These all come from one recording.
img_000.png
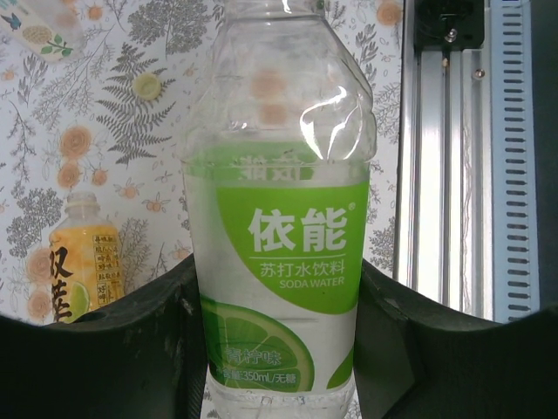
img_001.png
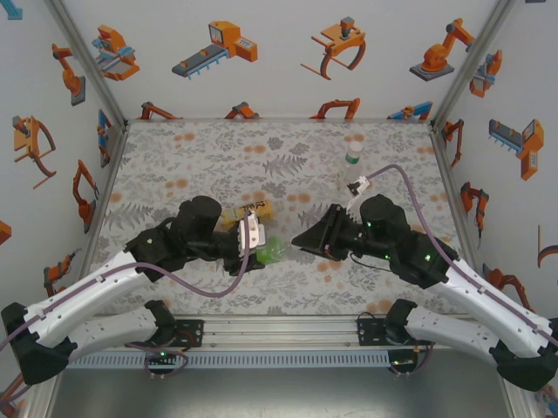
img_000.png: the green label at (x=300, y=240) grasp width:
0.036 metres
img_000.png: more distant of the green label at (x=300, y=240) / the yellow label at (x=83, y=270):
the yellow label
